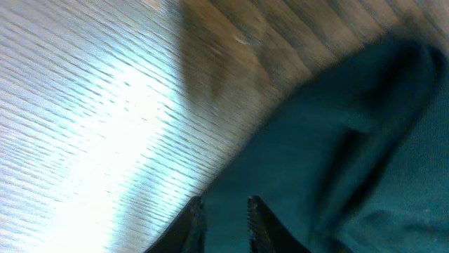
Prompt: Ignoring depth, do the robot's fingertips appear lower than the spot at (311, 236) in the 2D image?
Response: nope

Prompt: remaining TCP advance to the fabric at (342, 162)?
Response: around 5.8 cm

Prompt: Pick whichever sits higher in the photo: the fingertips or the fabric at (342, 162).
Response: the fabric at (342, 162)

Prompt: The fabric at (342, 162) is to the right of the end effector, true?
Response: yep

